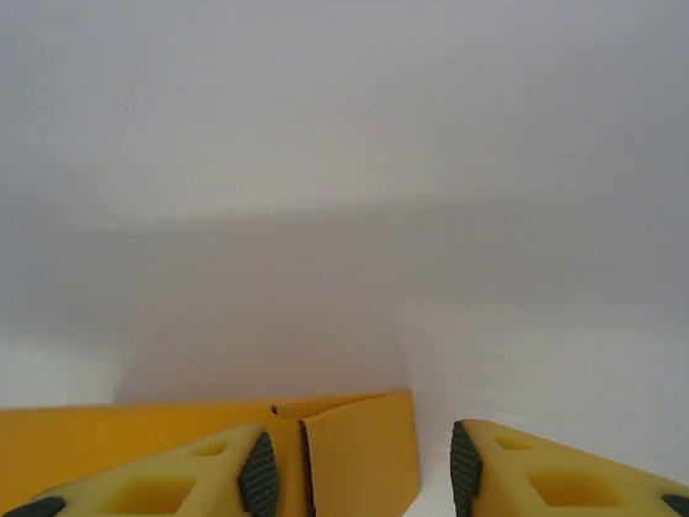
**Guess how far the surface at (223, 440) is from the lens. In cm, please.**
8.4

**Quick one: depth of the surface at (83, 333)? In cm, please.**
25.1

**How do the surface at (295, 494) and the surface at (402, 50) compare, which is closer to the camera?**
surface at (295, 494)

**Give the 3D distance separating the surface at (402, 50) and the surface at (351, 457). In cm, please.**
16.8

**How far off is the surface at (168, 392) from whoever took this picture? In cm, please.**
22.8

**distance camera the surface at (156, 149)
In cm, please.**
25.1

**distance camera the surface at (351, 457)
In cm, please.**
12.8

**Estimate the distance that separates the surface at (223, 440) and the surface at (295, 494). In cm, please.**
2.6

